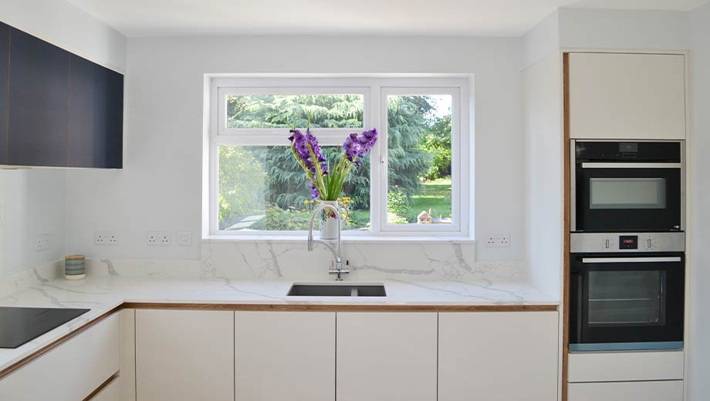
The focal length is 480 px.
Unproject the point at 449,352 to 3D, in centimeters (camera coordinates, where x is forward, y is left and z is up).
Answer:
(238, -47, -76)

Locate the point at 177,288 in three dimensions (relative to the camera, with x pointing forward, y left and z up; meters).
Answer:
(2.62, 0.97, -0.48)

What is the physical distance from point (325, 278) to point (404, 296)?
1.97 feet

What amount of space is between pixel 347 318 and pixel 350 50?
5.19ft

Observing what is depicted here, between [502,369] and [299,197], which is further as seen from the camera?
[299,197]

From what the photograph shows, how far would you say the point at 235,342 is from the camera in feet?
7.80

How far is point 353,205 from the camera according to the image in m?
3.07

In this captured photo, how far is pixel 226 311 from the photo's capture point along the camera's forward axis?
2.38 m

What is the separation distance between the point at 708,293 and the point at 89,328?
2891mm

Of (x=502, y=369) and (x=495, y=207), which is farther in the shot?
(x=495, y=207)

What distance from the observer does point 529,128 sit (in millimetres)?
2787

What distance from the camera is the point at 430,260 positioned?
2904mm

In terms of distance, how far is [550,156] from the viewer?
2.50 m

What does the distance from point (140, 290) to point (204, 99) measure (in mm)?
1188

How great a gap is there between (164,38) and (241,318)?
1757mm

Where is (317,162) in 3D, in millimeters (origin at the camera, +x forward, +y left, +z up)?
(2908, 228, 233)

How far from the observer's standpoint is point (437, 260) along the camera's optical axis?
2904 millimetres

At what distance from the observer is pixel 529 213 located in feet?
9.16

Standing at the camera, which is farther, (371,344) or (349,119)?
(349,119)

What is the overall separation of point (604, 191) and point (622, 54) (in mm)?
697

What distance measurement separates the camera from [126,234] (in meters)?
2.92
